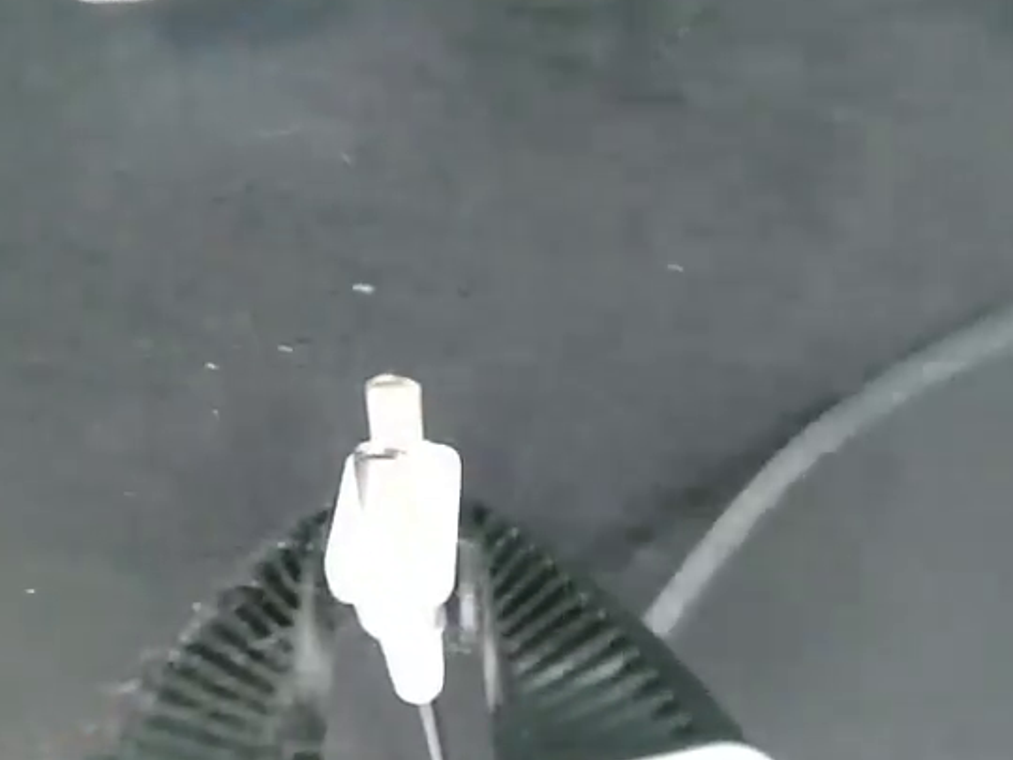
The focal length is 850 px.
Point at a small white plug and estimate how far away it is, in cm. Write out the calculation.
Pixel: (394, 516)
Endpoints: (331, 531), (456, 546)
Size in the image = sqrt((456 - 331)^2 + (546 - 531)^2) = 126 px
Physical size: about 1.7 cm
Depth = focal length * physical size / size in the image = 850 * 1.7 / 126 = 11.5 cm
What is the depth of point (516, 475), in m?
0.16
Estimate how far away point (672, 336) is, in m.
0.15
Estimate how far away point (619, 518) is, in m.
0.17
